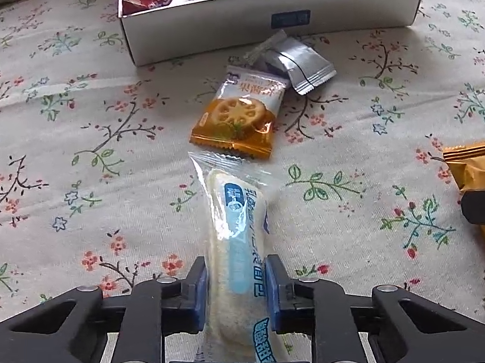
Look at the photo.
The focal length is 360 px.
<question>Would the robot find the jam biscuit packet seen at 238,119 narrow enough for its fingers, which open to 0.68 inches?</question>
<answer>Nope.</answer>
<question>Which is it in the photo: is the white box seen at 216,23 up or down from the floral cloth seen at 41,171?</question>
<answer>Up.</answer>
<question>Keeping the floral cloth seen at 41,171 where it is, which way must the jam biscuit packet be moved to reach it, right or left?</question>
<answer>Left.</answer>
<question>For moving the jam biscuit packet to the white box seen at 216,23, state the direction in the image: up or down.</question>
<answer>Up.</answer>
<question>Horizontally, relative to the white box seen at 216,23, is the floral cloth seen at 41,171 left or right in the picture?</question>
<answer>Left.</answer>
